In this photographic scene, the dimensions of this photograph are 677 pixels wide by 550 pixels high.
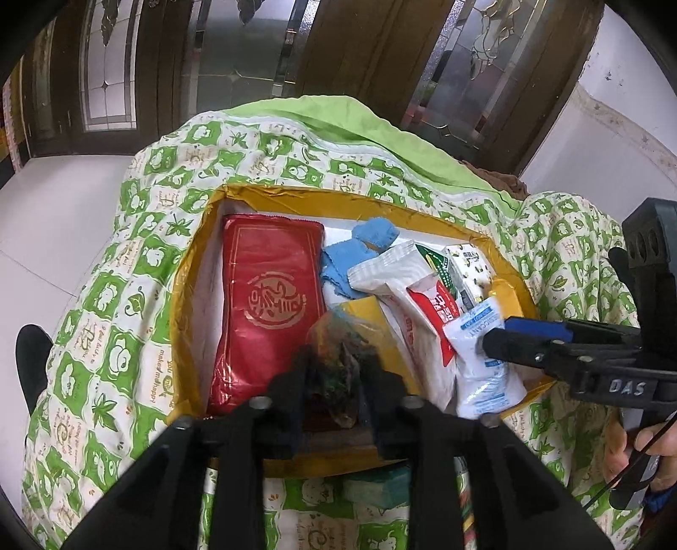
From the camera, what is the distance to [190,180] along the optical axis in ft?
0.726

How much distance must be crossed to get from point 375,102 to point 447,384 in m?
0.970

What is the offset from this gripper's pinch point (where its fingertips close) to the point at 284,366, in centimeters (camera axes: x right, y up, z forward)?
(-2.8, -0.9, 0.2)

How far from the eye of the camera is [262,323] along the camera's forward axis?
0.464ft

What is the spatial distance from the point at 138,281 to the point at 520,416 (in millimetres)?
354

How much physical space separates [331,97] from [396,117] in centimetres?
61.9

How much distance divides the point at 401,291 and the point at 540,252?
0.293m

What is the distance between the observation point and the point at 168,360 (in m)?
0.129

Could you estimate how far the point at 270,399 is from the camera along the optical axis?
0.258 ft

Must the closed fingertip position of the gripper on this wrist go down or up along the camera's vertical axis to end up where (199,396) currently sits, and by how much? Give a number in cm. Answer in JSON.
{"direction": "down", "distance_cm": 2.1}

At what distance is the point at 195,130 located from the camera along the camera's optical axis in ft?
0.777

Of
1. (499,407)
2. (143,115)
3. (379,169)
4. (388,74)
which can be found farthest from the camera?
(143,115)

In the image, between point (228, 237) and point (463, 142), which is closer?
point (228, 237)

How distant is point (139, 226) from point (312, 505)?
26.4 cm

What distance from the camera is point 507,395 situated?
0.488 feet

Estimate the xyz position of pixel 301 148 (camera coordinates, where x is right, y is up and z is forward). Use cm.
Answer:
(-4.2, 16.0, 27.3)

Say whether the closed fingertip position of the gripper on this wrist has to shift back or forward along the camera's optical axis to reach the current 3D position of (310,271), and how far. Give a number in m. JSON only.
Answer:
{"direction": "forward", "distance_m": 0.040}

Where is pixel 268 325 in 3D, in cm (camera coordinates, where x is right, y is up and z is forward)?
(-3.9, -2.3, 14.2)

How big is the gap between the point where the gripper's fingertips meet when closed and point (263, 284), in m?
0.062

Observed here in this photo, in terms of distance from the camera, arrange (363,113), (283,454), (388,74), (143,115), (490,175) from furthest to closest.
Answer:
(143,115)
(388,74)
(490,175)
(363,113)
(283,454)

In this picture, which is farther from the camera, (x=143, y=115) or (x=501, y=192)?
(x=143, y=115)

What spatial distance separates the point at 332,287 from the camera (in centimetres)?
19.7

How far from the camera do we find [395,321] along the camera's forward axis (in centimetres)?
20.0

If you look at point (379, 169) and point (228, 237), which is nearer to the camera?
point (228, 237)

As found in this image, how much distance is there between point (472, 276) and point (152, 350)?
0.272 meters

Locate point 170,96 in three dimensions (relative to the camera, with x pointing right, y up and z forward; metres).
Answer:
(-0.728, 0.823, 0.729)

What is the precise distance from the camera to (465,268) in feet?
0.760
